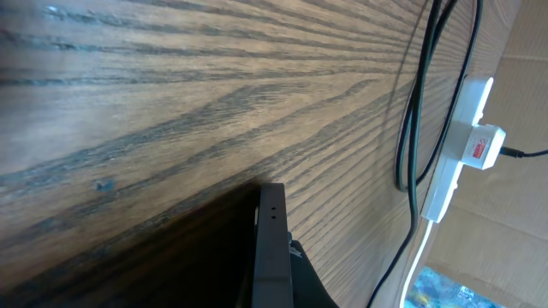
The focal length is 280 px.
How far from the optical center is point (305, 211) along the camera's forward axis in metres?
0.13

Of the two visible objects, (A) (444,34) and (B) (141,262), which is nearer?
(B) (141,262)

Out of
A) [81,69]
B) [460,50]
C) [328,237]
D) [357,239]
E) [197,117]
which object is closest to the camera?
[81,69]

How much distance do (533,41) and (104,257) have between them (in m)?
0.82

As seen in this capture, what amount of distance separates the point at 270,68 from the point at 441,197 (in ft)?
1.30

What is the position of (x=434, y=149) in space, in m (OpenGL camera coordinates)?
(0.190, 0.006, -0.329)

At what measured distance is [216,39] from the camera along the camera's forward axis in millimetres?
67

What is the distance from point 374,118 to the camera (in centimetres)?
15.9

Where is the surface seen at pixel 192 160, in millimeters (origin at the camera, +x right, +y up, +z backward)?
(-22, -2, -73)

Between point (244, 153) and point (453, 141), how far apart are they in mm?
369

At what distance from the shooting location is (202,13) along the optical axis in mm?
63

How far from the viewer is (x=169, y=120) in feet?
0.21

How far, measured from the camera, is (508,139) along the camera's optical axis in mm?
646

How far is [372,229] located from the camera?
23.3 cm

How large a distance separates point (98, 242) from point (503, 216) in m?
0.88

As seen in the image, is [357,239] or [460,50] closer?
[357,239]

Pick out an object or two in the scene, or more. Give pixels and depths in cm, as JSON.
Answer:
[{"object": "white socket", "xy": [453, 162], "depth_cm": 36.9}, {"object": "red label", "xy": [479, 150], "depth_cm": 33.4}]

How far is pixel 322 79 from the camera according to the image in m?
0.11
